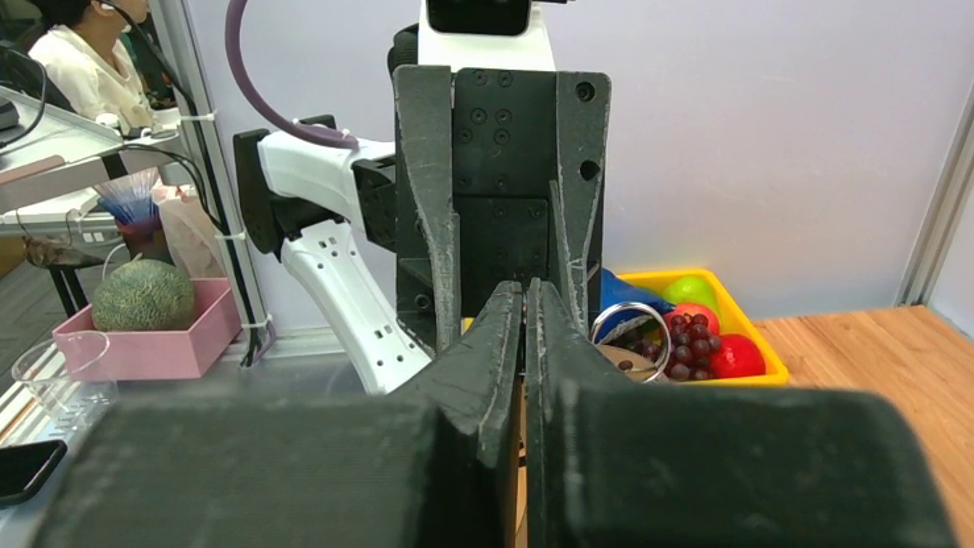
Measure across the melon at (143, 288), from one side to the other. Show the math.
Physical size ≈ 9.6 cm
Opposite edges: (143, 260), (143, 331)
Size in pixels = 331 - 260 = 71 px
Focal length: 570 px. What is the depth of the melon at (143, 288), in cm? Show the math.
Depth = focal length * physical size / size in pixels = 570 * 9.6 / 71 = 77.1 cm
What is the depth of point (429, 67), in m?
0.209
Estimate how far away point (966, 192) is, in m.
0.818
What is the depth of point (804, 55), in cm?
73.3
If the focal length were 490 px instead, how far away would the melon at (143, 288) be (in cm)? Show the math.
Depth = focal length * physical size / size in pixels = 490 * 9.6 / 71 = 66.3 cm
